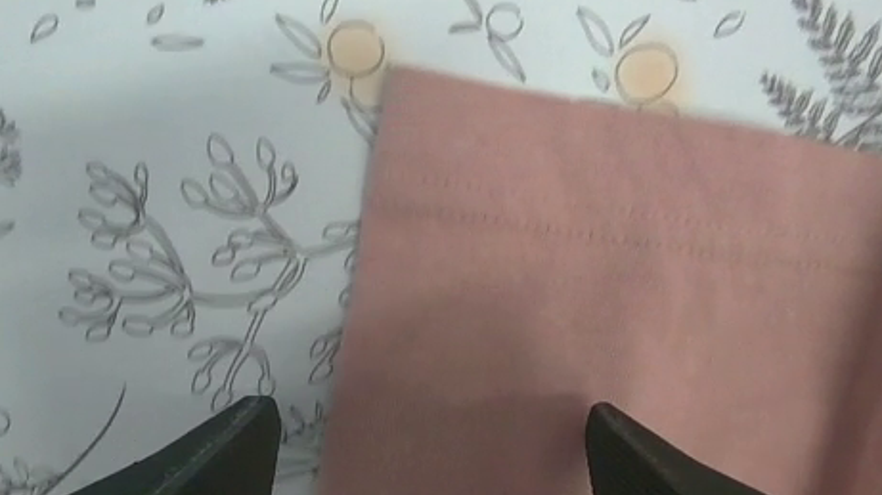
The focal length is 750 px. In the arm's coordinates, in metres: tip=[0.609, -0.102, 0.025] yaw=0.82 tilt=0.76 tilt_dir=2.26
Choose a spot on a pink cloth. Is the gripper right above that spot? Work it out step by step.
Pink cloth: pixel (827, 320)
Where the gripper would land: (422, 410)
Error right in the picture ~ 0.087 m
Error up in the picture ~ 0.018 m
Picture right, in the arm's axes = (cos(yaw), sin(yaw)) = (cos(0.82), sin(0.82)) = (0.682, 0.731)
Picture up, in the arm's axes = (-sin(yaw), cos(yaw)) = (-0.731, 0.682)
Move = error right * picture right + error up * picture up = 0.087 * (0.682, 0.731) + 0.018 * (-0.731, 0.682) = (0.046, 0.076) m
Target = tip + move = (0.609, -0.102) + (0.046, 0.076) = (0.655, -0.026) m
Distance to move = sqrt(0.046**2 + 0.076**2) = 0.089 m
Lined up (within 0.02 m)? 0.089 >= 0.02, so no
